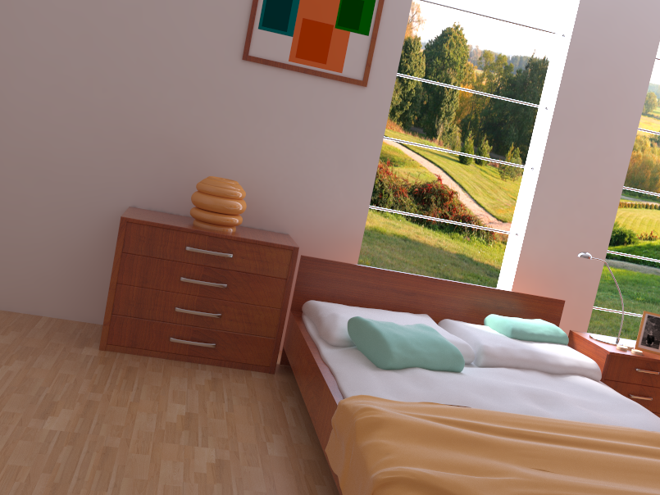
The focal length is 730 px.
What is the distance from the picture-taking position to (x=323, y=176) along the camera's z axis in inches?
148

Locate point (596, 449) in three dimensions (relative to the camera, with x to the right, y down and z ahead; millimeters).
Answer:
(838, 636, 2300)

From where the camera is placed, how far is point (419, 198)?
19.8ft

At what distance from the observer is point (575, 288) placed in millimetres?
4115

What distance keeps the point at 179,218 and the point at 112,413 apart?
1.18 m

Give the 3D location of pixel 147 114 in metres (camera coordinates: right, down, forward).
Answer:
(-0.89, -0.65, 3.55)

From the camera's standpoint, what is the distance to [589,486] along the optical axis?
1977 millimetres

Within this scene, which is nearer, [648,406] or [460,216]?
[648,406]

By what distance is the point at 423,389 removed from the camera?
104 inches

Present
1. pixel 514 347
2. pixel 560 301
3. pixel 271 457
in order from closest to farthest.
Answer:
pixel 271 457 → pixel 514 347 → pixel 560 301

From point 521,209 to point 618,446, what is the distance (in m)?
1.96

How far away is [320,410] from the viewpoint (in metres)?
2.58

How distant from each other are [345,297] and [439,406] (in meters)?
1.27

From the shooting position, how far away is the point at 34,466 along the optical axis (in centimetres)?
215

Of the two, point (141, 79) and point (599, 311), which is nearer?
point (141, 79)

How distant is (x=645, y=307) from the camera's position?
610 cm

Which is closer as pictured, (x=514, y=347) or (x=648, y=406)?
(x=514, y=347)

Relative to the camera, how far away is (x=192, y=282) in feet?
10.8

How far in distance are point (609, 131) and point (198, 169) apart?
2235 mm

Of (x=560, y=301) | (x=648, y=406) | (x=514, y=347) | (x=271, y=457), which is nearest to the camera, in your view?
(x=271, y=457)

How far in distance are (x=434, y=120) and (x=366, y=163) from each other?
92.3 inches

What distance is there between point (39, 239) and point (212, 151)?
37.5 inches

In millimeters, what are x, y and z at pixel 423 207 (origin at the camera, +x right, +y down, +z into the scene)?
(777, -331, 6054)
